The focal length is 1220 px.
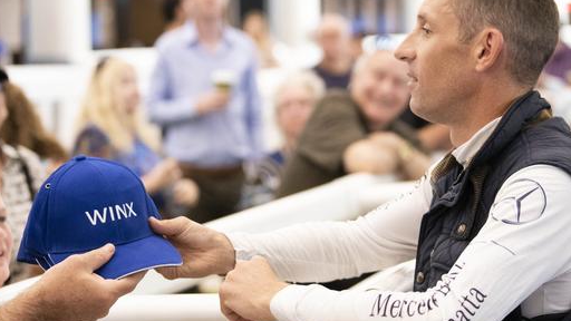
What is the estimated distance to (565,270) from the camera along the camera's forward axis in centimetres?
200

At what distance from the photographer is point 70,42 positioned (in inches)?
484

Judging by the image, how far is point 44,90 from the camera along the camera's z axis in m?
10.4

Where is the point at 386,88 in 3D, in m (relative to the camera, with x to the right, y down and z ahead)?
(0.39, -0.28, 4.77)

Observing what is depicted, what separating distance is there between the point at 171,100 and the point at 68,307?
508 centimetres

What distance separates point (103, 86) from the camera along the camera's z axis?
248 inches

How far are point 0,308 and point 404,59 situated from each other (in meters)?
0.88

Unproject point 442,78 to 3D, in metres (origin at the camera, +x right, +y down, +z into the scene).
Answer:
(0.29, -0.15, 2.23)

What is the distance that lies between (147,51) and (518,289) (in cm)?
1338

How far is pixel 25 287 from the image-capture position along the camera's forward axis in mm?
2306

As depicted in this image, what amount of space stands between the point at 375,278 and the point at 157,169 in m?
3.45

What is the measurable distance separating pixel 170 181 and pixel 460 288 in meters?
4.02

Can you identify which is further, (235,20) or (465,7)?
(235,20)

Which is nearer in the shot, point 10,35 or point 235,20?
point 10,35

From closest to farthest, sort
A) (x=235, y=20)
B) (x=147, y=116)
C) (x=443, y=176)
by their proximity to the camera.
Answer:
(x=443, y=176) → (x=147, y=116) → (x=235, y=20)

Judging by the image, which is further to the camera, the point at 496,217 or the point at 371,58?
the point at 371,58

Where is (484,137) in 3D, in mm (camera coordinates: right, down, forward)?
(360, -41, 2210)

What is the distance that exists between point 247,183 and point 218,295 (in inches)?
182

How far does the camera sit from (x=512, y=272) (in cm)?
191

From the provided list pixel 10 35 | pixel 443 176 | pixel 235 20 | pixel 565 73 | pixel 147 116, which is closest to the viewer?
pixel 443 176

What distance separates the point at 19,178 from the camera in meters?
3.76

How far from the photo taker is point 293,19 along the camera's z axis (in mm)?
17954

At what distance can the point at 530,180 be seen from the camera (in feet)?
6.51
